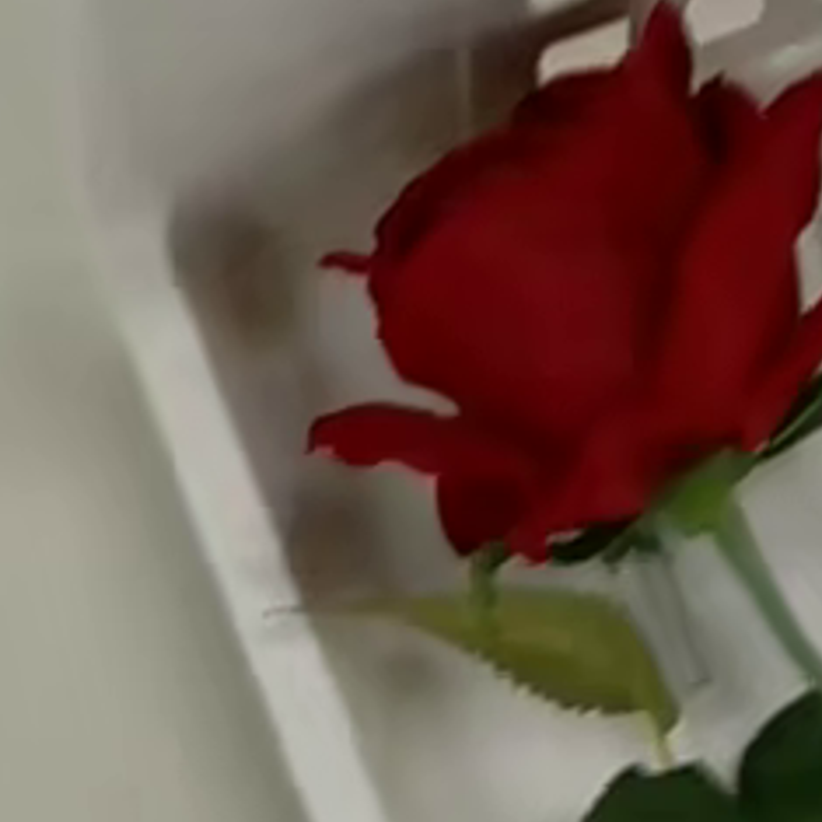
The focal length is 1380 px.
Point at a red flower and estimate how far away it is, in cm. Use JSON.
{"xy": [599, 295], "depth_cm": 18.2}
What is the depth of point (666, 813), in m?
0.222
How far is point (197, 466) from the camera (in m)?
0.226
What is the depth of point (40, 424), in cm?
26.6
